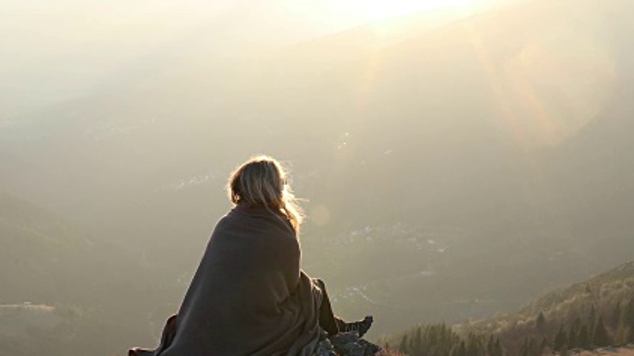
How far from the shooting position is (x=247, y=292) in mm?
6611

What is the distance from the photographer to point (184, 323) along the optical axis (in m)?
6.73

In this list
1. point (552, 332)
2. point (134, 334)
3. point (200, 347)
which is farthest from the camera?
point (134, 334)

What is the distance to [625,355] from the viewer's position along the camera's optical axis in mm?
20413

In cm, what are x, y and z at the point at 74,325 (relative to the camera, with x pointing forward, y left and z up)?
(7333, 2407, -1462)

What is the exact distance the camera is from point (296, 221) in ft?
22.7

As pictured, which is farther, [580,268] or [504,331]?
[580,268]

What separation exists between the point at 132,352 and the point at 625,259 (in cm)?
7472

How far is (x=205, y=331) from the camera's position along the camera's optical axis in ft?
21.6

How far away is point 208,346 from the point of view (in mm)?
6587

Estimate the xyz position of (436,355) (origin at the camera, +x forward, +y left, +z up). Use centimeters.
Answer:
(2636, -440, -652)

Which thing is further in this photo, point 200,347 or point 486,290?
point 486,290

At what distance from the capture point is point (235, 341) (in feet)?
21.6

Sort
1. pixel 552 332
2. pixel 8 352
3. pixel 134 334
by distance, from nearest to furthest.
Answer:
pixel 552 332, pixel 8 352, pixel 134 334

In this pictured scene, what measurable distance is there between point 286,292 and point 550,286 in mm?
68171

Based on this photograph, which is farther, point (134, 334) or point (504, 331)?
point (134, 334)

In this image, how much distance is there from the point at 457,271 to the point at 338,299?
14.8 m

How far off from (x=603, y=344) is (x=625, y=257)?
5619 cm

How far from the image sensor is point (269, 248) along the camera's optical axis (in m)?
6.64

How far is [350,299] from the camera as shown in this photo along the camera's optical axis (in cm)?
7296

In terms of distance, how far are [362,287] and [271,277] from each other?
71509 millimetres

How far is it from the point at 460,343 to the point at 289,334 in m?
20.7

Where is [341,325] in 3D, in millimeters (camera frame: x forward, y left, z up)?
(8186, -287, -1671)
